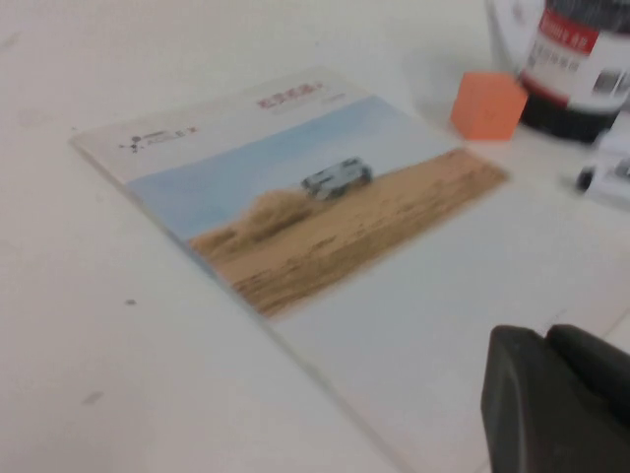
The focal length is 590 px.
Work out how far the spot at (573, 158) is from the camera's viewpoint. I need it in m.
approximately 0.40m
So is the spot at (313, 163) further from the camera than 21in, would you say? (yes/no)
no
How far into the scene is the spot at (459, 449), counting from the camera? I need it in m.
approximately 0.22m
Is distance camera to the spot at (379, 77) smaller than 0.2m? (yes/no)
no
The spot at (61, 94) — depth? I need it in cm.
approximately 39cm
